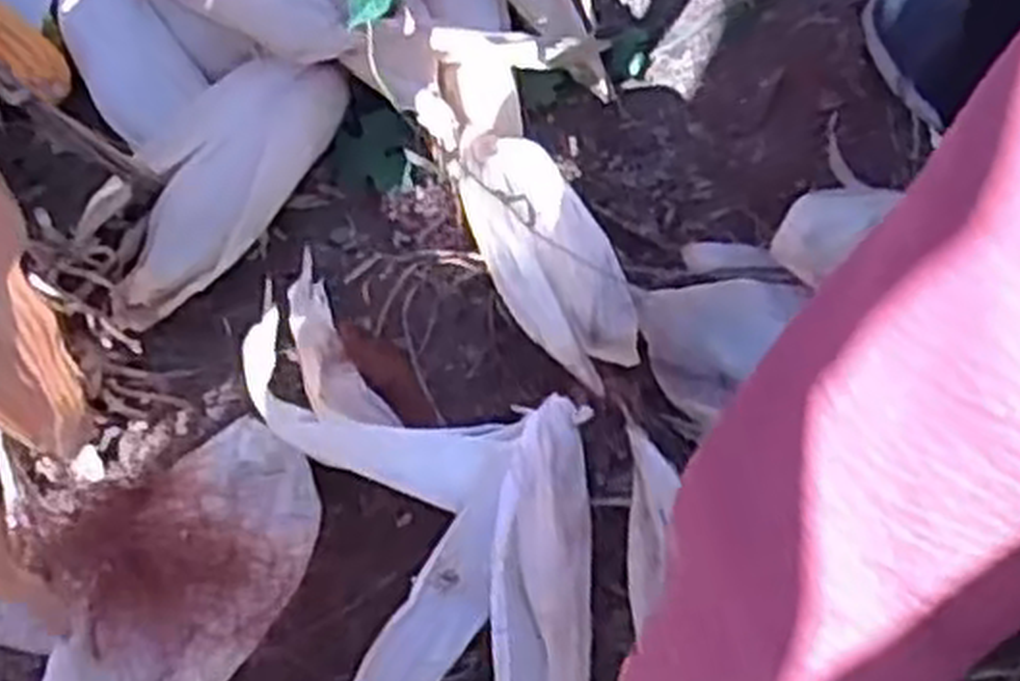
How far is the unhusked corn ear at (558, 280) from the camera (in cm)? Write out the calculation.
Endpoints: (462, 145), (604, 395)
Physical size ~ 17.0 cm
Size in the image = sqrt((604 - 462)**2 + (395 - 145)**2) = 288 px
Focal length ~ 1160 px
Distance from the camera = focal length * physical size / size in the image = 1160 * 17.0 / 288 = 68.5 cm
